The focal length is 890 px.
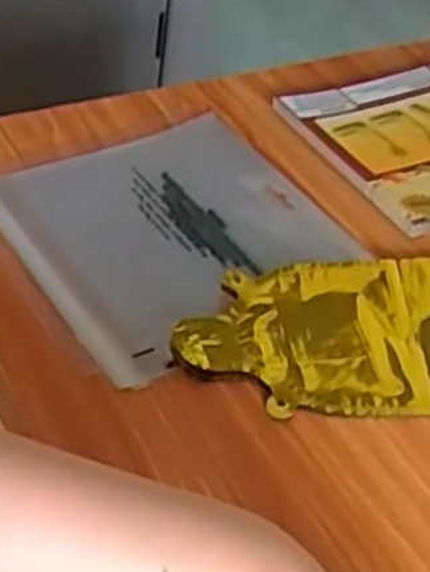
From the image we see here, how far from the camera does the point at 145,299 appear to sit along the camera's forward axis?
51.3 cm

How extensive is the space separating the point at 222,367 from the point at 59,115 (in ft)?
0.863

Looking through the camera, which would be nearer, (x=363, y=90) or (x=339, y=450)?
(x=339, y=450)

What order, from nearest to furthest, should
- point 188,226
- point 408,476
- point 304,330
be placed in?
point 408,476 < point 304,330 < point 188,226

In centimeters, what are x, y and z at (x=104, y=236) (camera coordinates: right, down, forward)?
(-6.9, -3.1, 55.3)

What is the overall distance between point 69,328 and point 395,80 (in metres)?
0.376

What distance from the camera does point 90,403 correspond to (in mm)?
471

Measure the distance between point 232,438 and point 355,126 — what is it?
302 mm

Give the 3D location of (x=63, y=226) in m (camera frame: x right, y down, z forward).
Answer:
(-0.094, -0.037, 0.554)

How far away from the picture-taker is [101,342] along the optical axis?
0.493 meters

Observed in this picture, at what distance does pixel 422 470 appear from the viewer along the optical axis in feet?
1.513

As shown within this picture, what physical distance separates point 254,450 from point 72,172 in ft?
0.819

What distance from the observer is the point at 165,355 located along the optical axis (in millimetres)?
491

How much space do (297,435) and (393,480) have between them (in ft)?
0.174

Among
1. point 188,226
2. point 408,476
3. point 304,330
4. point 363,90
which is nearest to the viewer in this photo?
point 408,476

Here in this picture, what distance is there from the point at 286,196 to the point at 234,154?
5.0 centimetres

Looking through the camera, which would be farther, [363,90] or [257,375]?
[363,90]

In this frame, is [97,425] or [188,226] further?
[188,226]

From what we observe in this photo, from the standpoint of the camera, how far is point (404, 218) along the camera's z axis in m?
0.602

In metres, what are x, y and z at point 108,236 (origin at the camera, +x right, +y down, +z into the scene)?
(-0.066, -0.031, 0.554)

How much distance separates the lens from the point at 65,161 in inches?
24.52

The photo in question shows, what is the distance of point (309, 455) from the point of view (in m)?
0.464

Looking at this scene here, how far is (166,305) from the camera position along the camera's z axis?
509 millimetres
